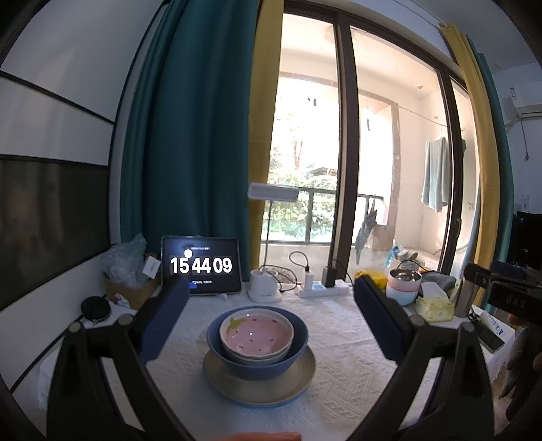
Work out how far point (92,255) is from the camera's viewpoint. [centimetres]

~39.1 cm

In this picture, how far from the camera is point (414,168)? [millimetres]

~1966 mm

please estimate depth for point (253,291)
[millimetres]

~619 mm

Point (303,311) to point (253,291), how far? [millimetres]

~166 mm

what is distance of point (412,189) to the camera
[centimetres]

~202.0 cm

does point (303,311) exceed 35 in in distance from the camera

nope

